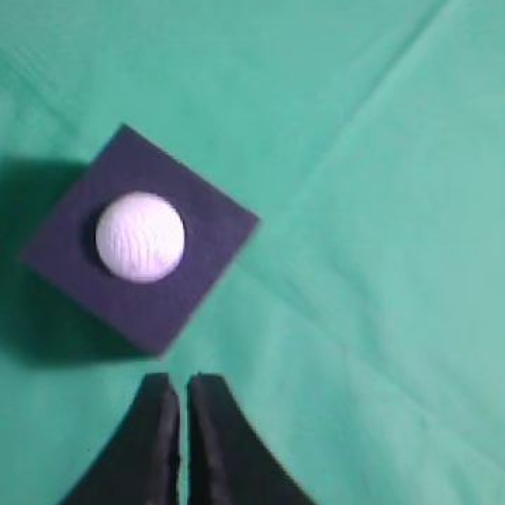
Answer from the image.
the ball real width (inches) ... 1.6
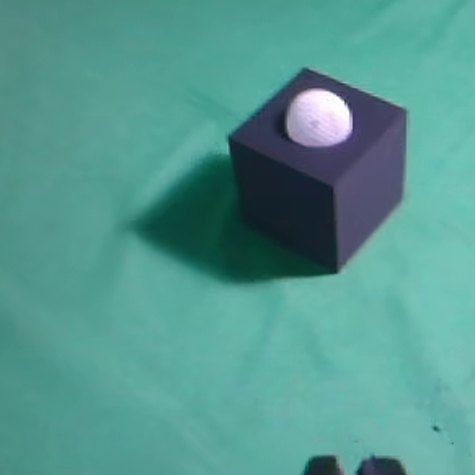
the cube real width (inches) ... 4.7
